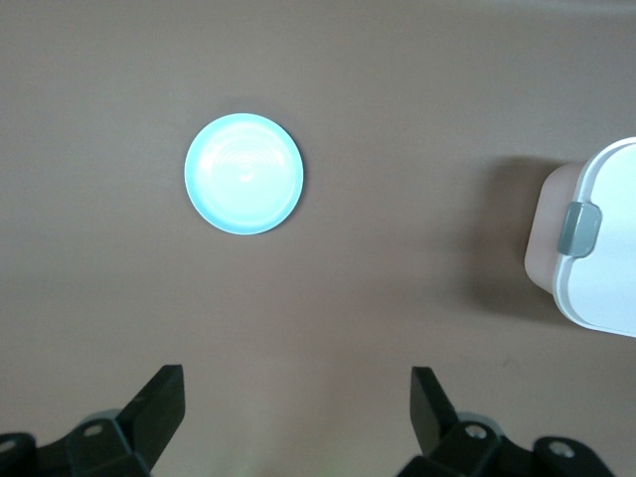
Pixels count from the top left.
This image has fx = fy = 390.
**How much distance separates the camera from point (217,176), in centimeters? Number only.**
60.7

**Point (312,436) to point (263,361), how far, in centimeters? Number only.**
16.3

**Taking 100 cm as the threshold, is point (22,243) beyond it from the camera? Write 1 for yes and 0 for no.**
0

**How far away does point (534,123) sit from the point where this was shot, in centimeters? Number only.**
58.8

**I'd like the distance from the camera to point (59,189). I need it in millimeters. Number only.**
623

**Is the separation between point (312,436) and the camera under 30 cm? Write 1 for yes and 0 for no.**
0

